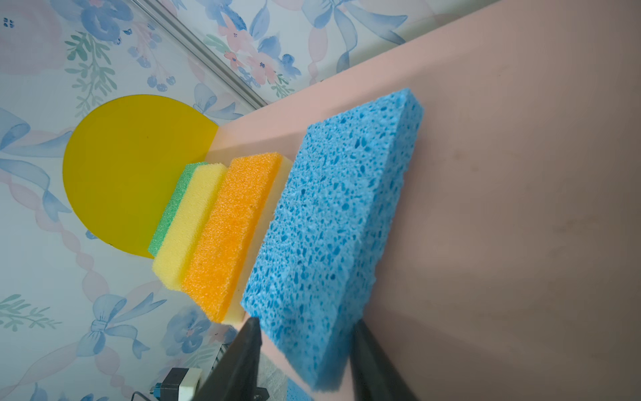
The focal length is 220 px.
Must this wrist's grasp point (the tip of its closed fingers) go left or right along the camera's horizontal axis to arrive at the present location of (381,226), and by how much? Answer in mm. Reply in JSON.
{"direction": "right", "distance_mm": 34}

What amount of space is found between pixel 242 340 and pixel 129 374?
789 millimetres

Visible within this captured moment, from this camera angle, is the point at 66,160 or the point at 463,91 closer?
the point at 463,91

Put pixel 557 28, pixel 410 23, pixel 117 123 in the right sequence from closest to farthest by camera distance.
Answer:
pixel 557 28, pixel 117 123, pixel 410 23

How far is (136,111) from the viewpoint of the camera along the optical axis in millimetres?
277

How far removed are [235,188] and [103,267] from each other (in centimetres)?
55.2

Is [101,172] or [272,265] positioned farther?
[101,172]

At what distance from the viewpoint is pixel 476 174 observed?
0.304 ft

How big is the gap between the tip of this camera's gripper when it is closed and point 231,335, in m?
0.83

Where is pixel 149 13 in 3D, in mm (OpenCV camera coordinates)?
(-359, -410, 524)

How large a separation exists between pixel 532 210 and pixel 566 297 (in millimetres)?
26

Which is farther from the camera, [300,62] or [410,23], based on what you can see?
[300,62]

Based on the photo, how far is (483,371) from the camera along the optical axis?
7.1 centimetres

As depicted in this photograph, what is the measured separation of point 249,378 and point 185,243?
0.15 meters

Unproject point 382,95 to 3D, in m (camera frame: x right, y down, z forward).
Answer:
(0.051, -0.064, 0.145)

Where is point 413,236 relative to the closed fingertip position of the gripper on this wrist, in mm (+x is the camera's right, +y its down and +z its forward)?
(50, -35, 6)

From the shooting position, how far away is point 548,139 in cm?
8.2

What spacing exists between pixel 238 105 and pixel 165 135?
0.45m

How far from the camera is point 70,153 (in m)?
0.24

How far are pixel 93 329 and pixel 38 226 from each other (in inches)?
10.06

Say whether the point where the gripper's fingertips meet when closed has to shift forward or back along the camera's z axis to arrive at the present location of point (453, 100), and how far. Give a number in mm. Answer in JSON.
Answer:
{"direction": "forward", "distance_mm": 17}

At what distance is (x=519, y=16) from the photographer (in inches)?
4.16

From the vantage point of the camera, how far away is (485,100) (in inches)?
3.99

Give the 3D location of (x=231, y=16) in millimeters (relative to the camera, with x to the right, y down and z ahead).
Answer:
(-154, -370, 481)

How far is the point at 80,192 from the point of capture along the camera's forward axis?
0.803 ft

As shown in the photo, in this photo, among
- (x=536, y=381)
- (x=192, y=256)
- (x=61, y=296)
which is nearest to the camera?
(x=536, y=381)

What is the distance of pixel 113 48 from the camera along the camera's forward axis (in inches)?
19.59
